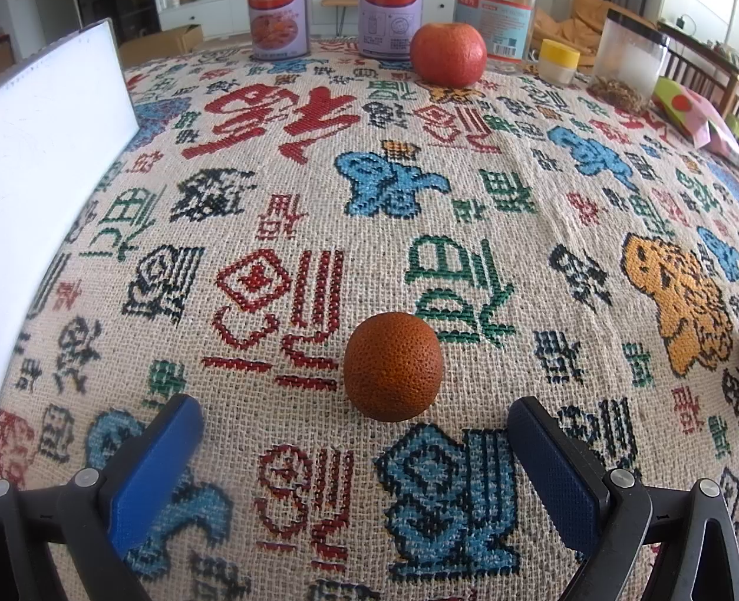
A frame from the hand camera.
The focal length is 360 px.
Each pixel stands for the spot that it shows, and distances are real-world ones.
Next, the distance between the point at (105, 340) and the point at (408, 541).
13.5 cm
is the camera less than 20 cm away from the point at (513, 549)
Return a boolean.
True
Can you tell how far the point at (214, 585) is from the camera?
7.6 cm.
I'd like to know the distance between the point at (214, 585) and the point at (107, 121).
My estimate is 26.7 cm.
